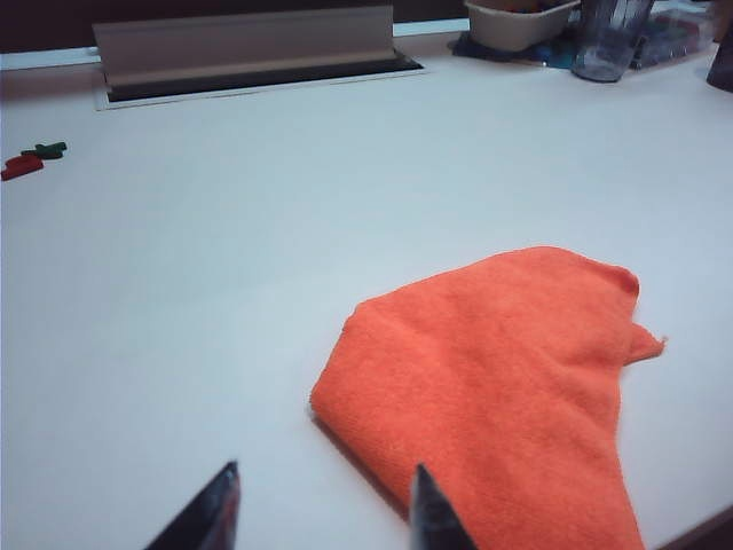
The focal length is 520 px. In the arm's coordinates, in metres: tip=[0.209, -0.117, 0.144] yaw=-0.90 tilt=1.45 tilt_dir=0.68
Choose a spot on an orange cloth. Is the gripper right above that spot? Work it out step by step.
Orange cloth: pixel (477, 372)
Spot straight below the gripper: below the image
Error right in the image ≈ 0.057 m
Error up in the image ≈ 0.128 m
Image right, in the arm's axes = (cos(yaw), sin(yaw)) = (cos(-0.90), sin(-0.90)) = (0.622, -0.783)
Image up, in the arm's axes = (-sin(yaw), cos(yaw)) = (0.783, 0.622)
Move = error right × image right + error up × image up = 0.057 × (0.622, -0.783) + 0.128 × (0.783, 0.622) = (0.136, 0.035) m
New position = tip + move = (0.209, -0.117) + (0.136, 0.035) = (0.345, -0.082) m
Distance to move = √(0.136² + 0.035²) = 0.140 m
Lined up (within 0.02 m)? 0.140 ≥ 0.02, so no
